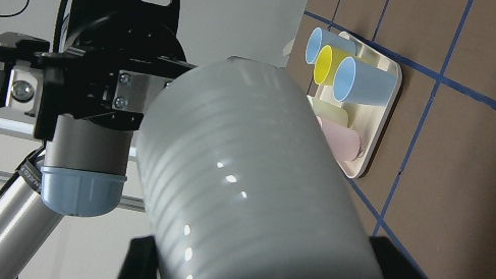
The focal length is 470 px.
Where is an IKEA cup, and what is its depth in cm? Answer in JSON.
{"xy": [361, 82], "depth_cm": 75.9}
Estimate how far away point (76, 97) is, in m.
0.222
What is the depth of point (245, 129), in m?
0.147
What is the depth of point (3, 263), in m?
0.515
